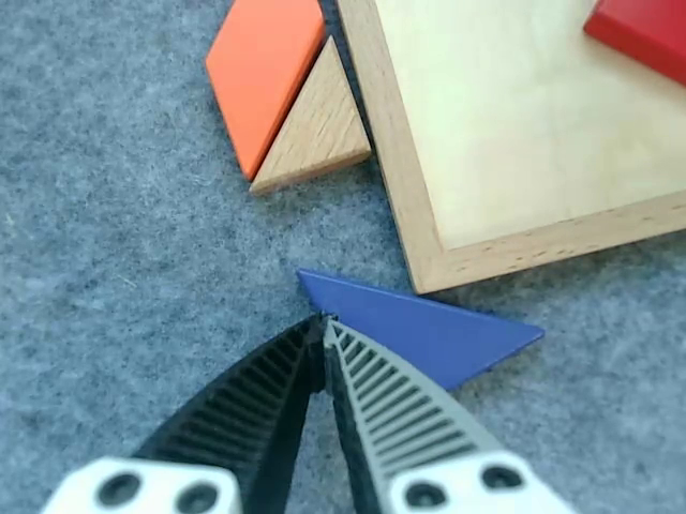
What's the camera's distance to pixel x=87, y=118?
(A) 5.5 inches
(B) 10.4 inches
A
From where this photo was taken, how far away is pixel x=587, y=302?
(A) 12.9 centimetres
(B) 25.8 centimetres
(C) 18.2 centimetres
A
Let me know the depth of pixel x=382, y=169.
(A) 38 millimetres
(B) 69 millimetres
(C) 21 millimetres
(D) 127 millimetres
D
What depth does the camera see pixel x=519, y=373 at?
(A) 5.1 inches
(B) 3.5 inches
A
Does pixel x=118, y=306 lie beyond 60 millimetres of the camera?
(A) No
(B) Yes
B
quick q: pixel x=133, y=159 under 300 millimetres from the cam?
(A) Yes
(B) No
A
